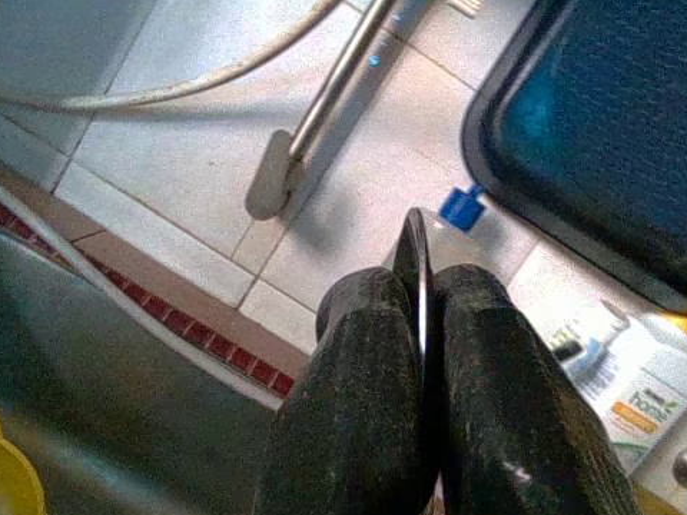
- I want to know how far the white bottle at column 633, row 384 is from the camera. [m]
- ~0.420 meters
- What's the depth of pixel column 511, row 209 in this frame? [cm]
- ~47.6 centimeters
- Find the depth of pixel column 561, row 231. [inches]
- ~18.0 inches
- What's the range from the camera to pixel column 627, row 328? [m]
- ~0.434 meters
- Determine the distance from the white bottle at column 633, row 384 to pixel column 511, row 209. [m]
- ~0.163 meters
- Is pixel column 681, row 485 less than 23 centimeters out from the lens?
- no
